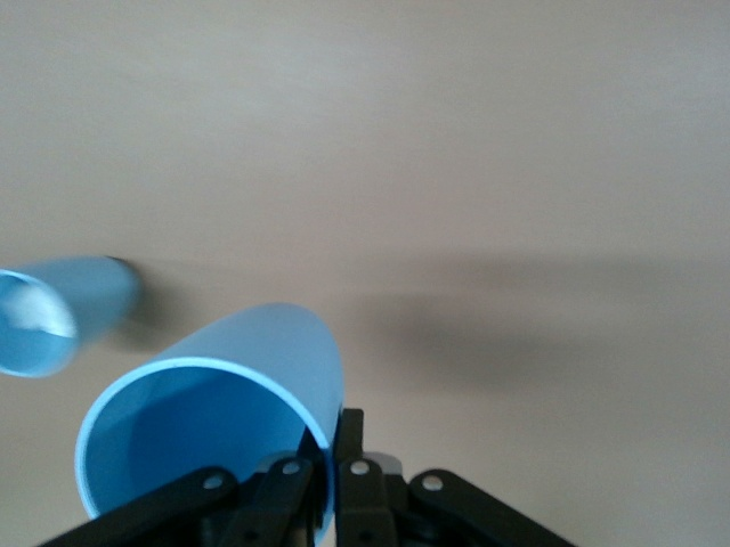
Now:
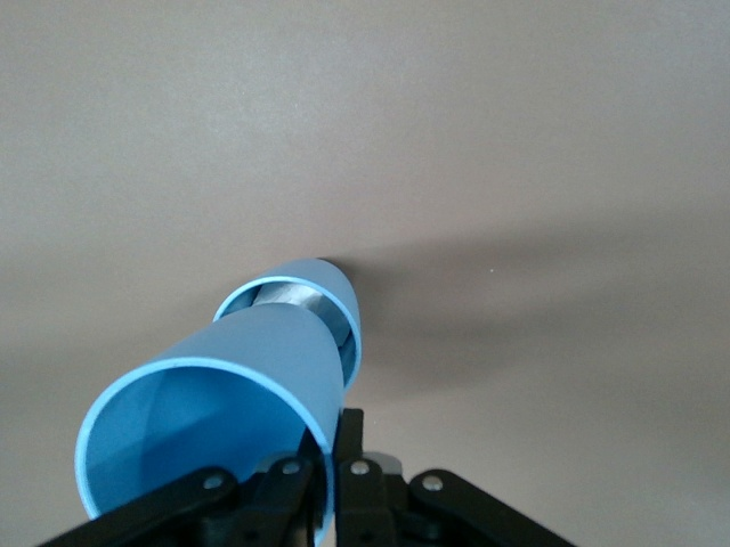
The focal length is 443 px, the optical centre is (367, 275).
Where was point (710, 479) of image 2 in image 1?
hidden
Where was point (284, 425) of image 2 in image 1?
moved
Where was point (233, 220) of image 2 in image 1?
[52, 214]
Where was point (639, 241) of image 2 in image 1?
[364, 303]
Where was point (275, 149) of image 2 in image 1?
[91, 168]
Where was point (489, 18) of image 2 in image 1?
[266, 107]
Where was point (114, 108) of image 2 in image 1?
out of view
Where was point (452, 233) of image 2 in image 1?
[220, 263]
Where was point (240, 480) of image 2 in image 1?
on the gripper
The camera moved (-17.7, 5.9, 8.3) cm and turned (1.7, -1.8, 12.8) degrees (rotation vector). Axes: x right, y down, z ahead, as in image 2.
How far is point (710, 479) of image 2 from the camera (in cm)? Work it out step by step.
Same point in image 1: hidden, so can't triangulate
Estimated depth: about 35.4 cm
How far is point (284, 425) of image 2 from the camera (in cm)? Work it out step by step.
Same point in image 1: it moved, so can't triangulate
Estimated depth: about 19.4 cm
